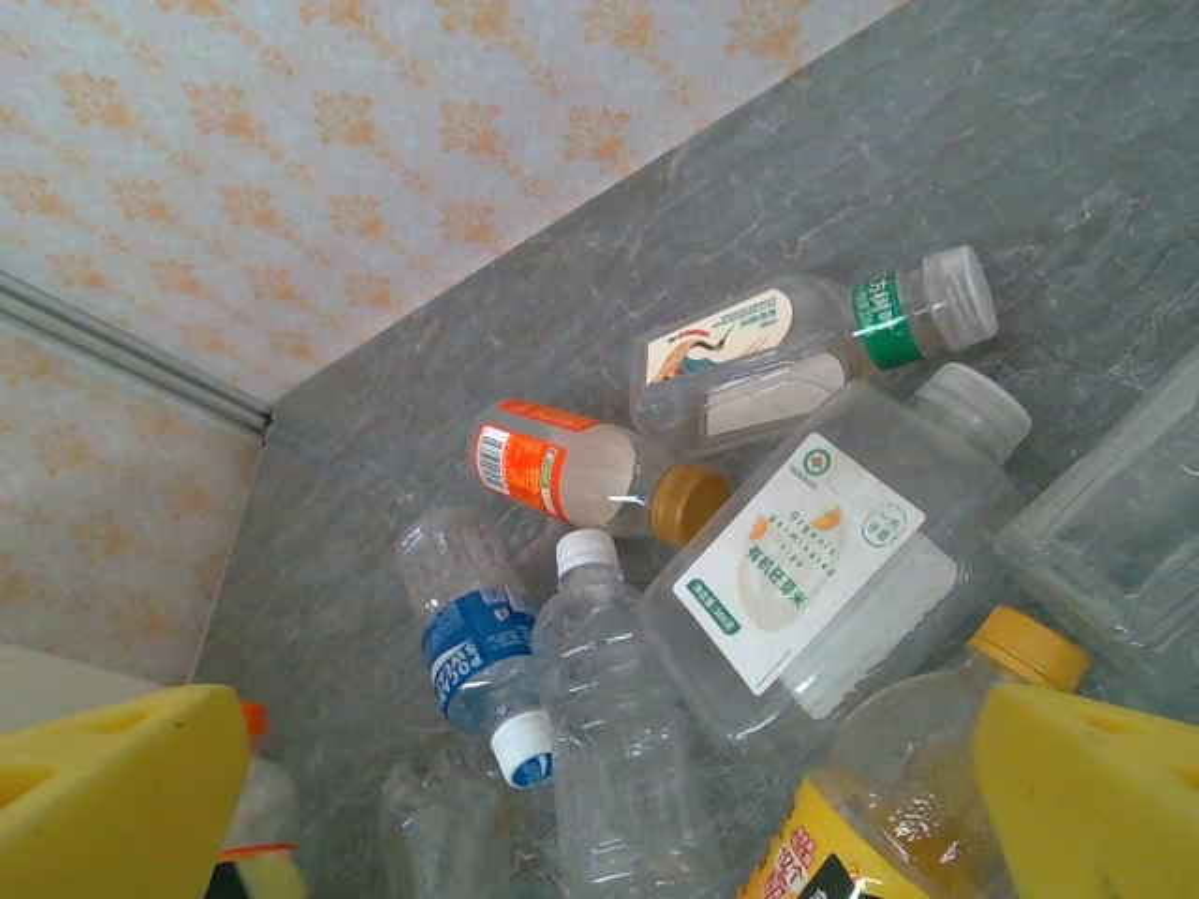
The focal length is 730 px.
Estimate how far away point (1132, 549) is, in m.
0.200
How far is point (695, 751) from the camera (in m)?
0.321
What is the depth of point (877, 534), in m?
0.256
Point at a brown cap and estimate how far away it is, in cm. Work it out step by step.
Location: (688, 495)
Edge pixels: (654, 532), (712, 468)
Apparent span = √((712 − 654)² + (532 − 468)²) = 86 px
Actual span ≈ 4.0 cm
Depth = focal length × actual span ÷ apparent span = 730 × 4.0 ÷ 86 = 34.0 cm
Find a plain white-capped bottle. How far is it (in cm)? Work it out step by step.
Location: (735, 373)
Edge pixels: (632, 418), (983, 271)
Apparent span = √((983 − 632)² + (418 − 271)²) = 381 px
Actual span ≈ 16.2 cm
Depth = focal length × actual span ÷ apparent span = 730 × 16.2 ÷ 381 = 31.0 cm
